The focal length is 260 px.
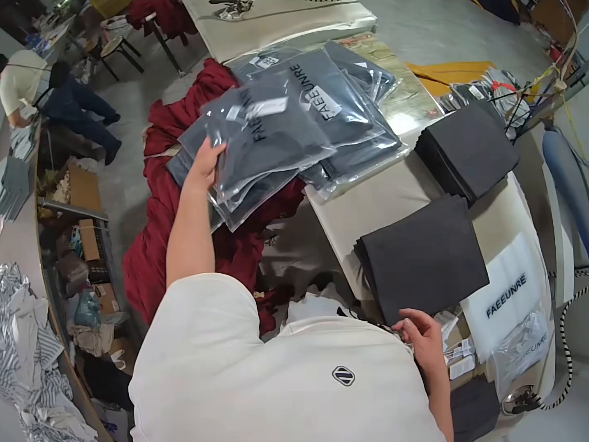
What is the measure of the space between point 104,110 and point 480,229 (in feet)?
8.97

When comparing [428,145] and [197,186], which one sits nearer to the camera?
[197,186]

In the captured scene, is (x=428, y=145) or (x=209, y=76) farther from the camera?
(x=209, y=76)

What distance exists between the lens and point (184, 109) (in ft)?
2.85

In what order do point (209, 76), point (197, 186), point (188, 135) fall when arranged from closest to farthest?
point (197, 186) < point (188, 135) < point (209, 76)

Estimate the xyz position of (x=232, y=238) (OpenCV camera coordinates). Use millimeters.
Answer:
(-193, 53, 780)

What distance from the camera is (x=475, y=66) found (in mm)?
1584

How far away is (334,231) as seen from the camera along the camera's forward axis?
74.4 cm

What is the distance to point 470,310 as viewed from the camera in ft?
2.18

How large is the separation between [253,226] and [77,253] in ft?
4.96

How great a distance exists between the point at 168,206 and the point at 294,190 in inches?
16.85

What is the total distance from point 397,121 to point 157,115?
945 millimetres

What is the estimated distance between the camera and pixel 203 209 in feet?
1.72

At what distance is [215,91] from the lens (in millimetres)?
829

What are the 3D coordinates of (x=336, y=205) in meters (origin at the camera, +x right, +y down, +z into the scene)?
(0.124, -0.046, 0.753)

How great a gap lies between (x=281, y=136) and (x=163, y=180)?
52.2 centimetres

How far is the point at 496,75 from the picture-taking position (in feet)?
3.64

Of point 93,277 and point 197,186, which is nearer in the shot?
point 197,186

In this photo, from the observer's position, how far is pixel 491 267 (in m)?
0.68

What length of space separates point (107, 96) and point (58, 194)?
2.983 feet

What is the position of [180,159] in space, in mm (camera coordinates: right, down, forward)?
(-400, -222, 823)

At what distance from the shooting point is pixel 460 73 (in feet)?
5.18

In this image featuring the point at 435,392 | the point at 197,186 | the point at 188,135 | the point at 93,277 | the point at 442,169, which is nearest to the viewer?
the point at 435,392
